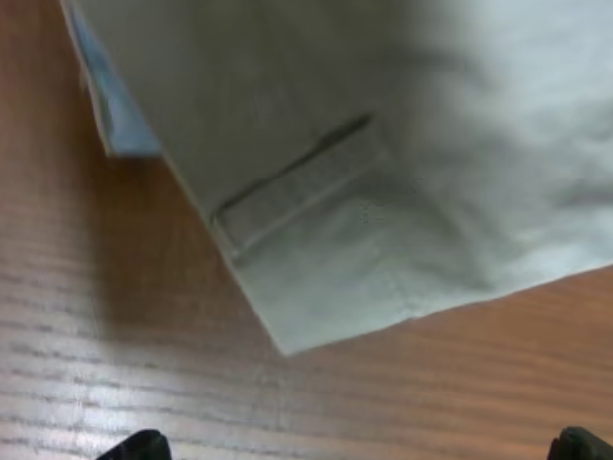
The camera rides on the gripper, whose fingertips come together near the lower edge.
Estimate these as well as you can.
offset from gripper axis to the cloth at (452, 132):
3.0 centimetres to the right; 3.4 centimetres up
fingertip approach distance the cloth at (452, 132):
10.5 centimetres
